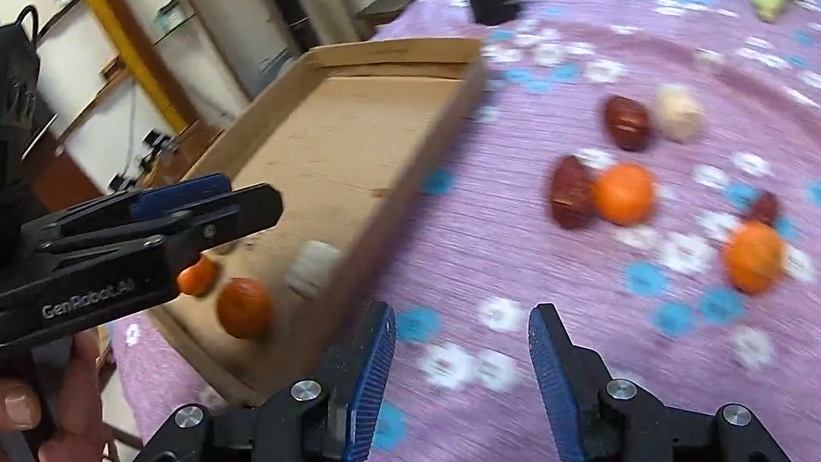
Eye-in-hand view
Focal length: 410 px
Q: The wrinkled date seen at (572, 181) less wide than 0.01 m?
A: no
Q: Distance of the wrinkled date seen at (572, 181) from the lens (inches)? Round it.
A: 8
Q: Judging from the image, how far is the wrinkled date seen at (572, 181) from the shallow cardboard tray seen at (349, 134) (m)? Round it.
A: 0.20
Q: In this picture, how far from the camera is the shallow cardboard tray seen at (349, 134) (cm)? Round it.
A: 33
